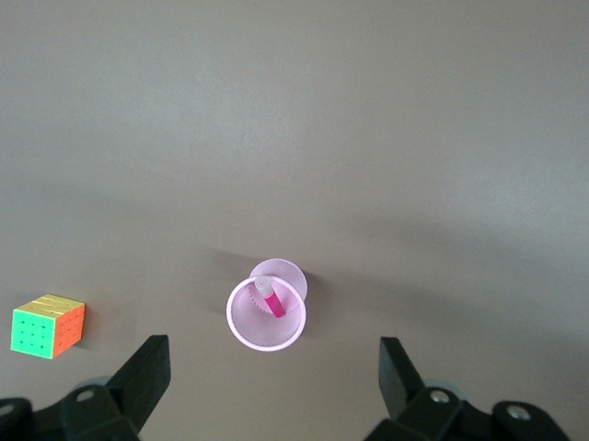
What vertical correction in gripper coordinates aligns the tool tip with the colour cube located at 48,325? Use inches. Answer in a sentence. For the arm to point straight at the colour cube located at 48,325, its up/down shift in the gripper's frame is 3.8 in down.
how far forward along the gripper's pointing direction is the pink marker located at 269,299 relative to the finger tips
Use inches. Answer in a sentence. The approach depth from the fingertips to the pink marker located at 269,299 is about 9.5 in.
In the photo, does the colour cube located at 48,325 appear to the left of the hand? yes
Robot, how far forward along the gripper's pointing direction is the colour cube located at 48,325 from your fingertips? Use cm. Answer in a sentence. In the pointing direction, the distance still to close between the jaws and the colour cube located at 48,325 is 29.4 cm.
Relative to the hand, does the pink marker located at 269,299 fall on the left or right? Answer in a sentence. With respect to the fingers, the pink marker located at 269,299 is located on the left.
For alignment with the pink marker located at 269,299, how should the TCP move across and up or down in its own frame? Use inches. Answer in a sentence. The sideways and vertical offset from the gripper's axis to the pink marker located at 269,299 is 0.9 in left and 1.8 in down.
